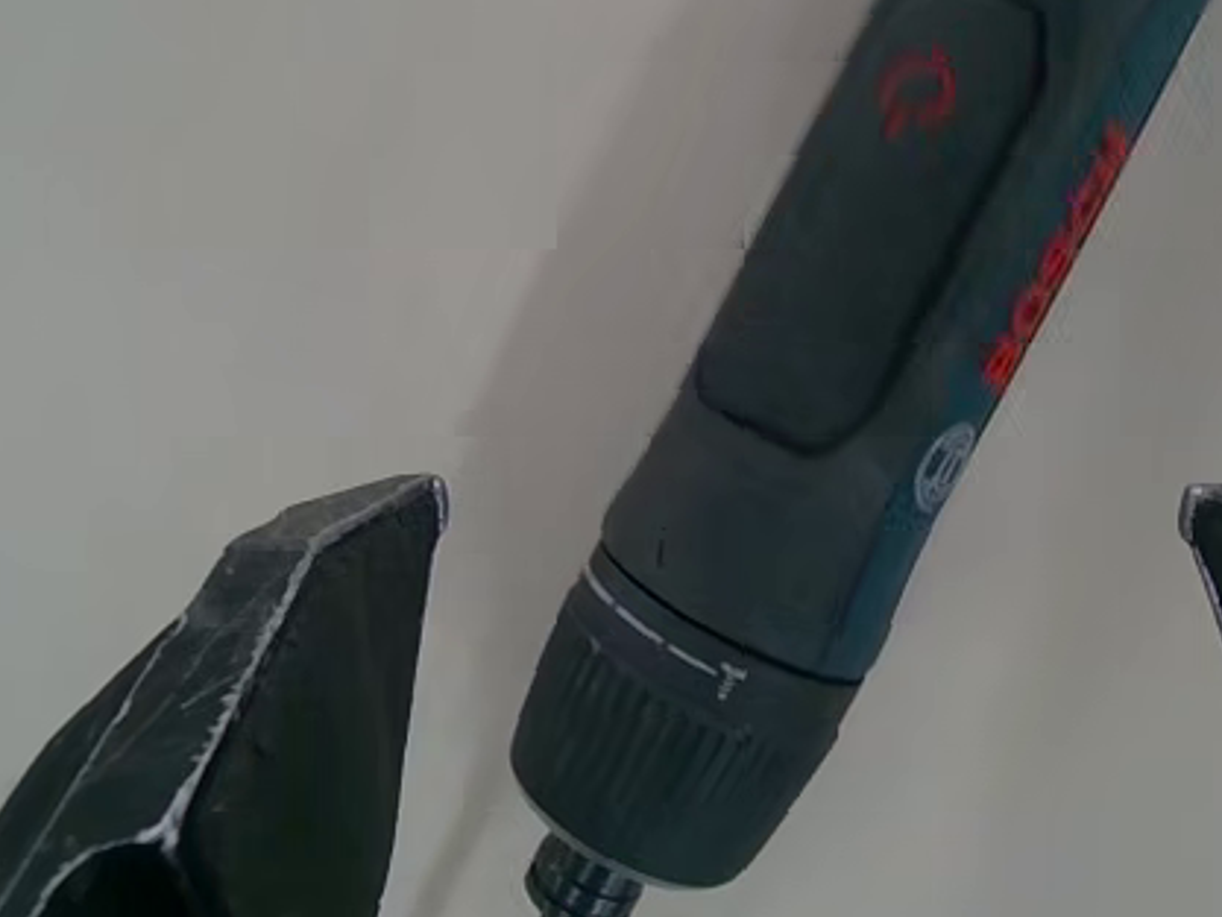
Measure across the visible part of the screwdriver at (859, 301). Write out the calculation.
True span ~ 3.3 cm
Edges: (751, 247), (1012, 379)
Apparent span = sqrt((1012 - 751)**2 + (379 - 247)**2) = 292 px
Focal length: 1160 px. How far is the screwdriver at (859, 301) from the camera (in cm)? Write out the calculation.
Distance from the camera = focal length * true span / apparent span = 1160 * 3.3 / 292 = 13.1 cm
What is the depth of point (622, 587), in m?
0.130
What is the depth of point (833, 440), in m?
0.126
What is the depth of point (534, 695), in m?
0.134
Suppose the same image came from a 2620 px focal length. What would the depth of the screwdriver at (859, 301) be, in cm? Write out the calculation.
Distance from the camera = focal length * true span / apparent span = 2620 * 3.3 / 292 = 29.6 cm
